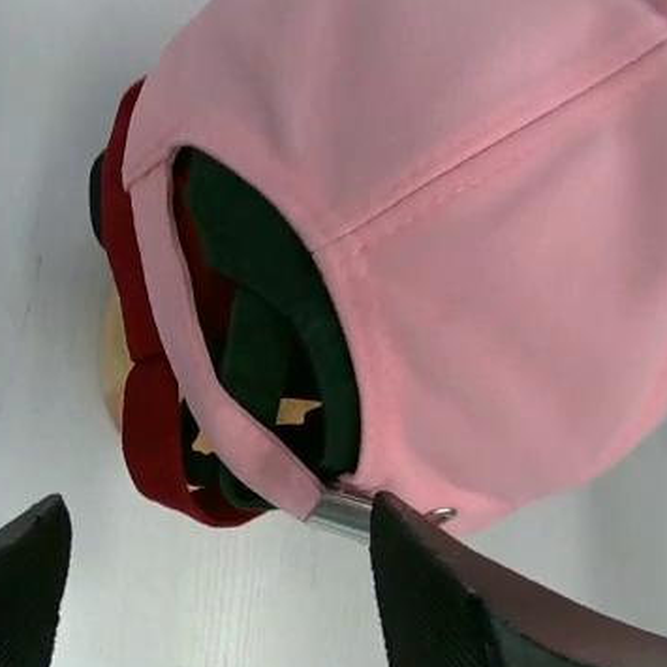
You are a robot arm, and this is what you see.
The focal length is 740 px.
Tracing a straight line with your finger from the pink hat at (502, 211) toward the red hat at (155, 418), do you move left or right?
left
If y increases upward from the bottom of the image, is the y of the pink hat at (502, 211) minus the y of the red hat at (155, 418) negative or positive?
positive
Would shoving the red hat at (155, 418) rightward bring it closer to the middle of the picture?
yes
Turned upside down, would this picture show the pink hat at (502, 211) on the gripper's left?
yes
